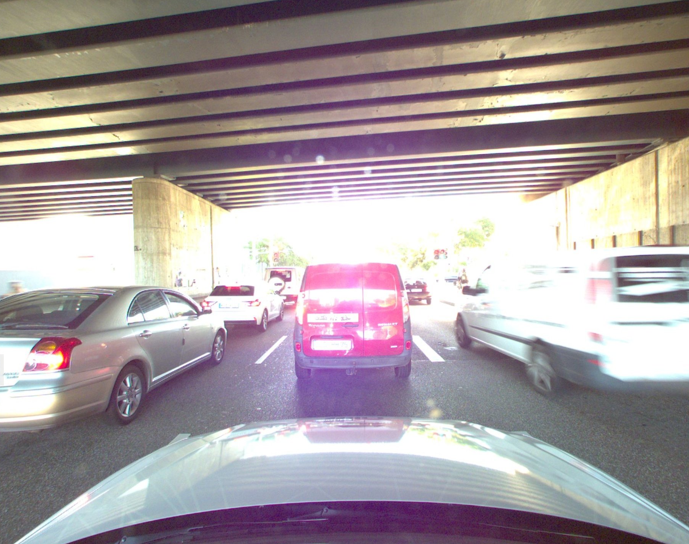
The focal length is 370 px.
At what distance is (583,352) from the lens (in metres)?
3.88

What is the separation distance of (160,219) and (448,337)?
1014 cm

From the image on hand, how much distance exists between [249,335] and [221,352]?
2.93 m

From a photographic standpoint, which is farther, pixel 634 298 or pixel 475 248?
pixel 475 248

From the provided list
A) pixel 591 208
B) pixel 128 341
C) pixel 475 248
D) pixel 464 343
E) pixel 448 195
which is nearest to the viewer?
pixel 128 341

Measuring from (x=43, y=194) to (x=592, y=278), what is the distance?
810 inches

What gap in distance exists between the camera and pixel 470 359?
672 cm

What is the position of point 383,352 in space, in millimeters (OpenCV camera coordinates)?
(542, 1122, 5169)

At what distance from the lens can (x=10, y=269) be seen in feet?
95.2

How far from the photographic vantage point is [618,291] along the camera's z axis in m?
3.62

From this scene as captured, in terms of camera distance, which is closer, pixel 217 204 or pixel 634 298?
pixel 634 298

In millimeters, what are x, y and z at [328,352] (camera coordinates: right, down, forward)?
(-220, 1106, 5113)

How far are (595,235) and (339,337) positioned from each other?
38.9ft

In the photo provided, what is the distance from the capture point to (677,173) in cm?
953

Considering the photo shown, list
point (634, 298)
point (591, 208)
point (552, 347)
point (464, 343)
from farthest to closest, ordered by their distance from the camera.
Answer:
point (591, 208) > point (464, 343) > point (552, 347) > point (634, 298)

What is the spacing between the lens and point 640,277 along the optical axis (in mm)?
3584

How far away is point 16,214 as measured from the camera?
20.2 m

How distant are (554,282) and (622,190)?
957cm

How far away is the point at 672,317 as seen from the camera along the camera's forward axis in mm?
3582

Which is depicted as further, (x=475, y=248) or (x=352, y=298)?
(x=475, y=248)

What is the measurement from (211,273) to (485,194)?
13.6 m

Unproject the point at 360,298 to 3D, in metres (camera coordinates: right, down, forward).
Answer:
(0.22, 0.38, 5.21)

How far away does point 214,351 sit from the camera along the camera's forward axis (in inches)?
246
